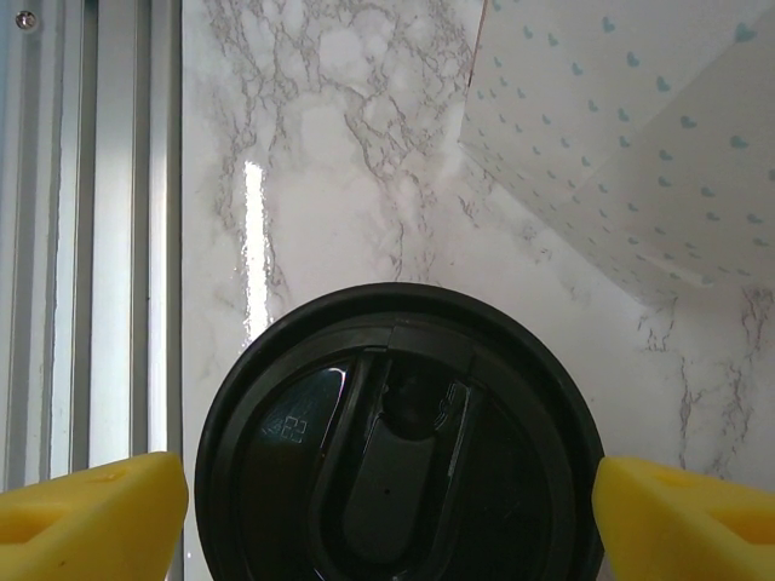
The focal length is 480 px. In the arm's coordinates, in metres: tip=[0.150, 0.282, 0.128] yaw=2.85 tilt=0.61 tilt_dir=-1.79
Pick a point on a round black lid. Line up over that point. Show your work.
Round black lid: pixel (400, 448)
Spot straight below the gripper: (389, 475)
Offset right in the image ≈ 0.002 m
Offset up in the image ≈ 0.006 m
Image right, in the arm's axes = (cos(yaw), sin(yaw)) = (cos(2.85), sin(2.85)) = (-0.958, 0.287)
Image up, in the arm's axes = (-sin(yaw), cos(yaw)) = (-0.287, -0.958)
Move = offset right × image right + offset up × image up = 0.002 × (-0.958, 0.287) + 0.006 × (-0.287, -0.958) = (-0.004, -0.005) m
Target = tip + move = (0.150, 0.282) + (-0.004, -0.005) = (0.146, 0.277) m
Distance to move = √((-0.004)² + (-0.005)²) = 0.006 m
Lined up before moving (within 0.02 m)? 0.006 < 0.02, so yes
